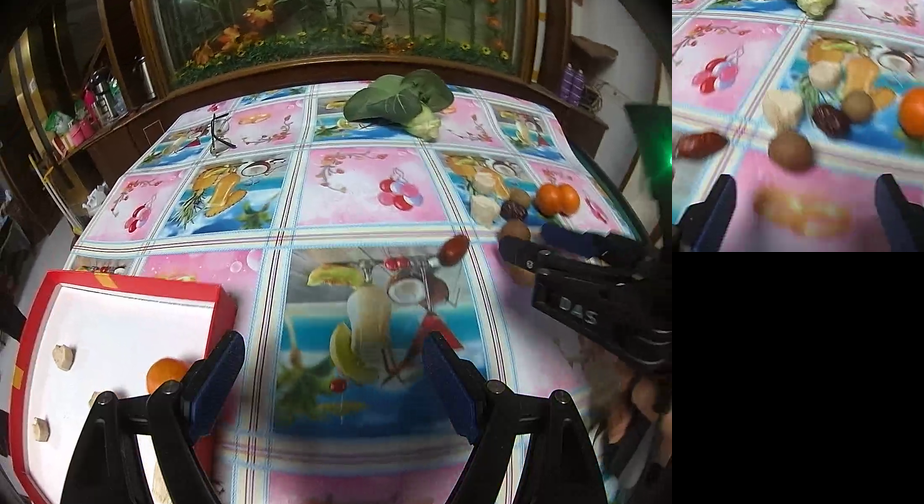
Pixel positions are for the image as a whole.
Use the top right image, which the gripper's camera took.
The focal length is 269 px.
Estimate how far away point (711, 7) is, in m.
0.290
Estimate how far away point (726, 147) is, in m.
0.160
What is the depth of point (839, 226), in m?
0.126
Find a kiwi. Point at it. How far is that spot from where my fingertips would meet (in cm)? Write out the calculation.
Where the fingertips would meet: at (806, 185), depth ≈ 12.9 cm
Kiwi: at (790, 151), depth ≈ 13.6 cm
Ahead = object depth − fingertip depth = 13.6 − 12.9 = 0.7 cm
Right of the fingertips ≈ -0.8 cm
Down from the fingertips ≈ -1.6 cm
Straight-line distance = √(ahead² + right² + down²) = √(0.7² + (-0.8)² + (-1.6)²) = 1.9 cm
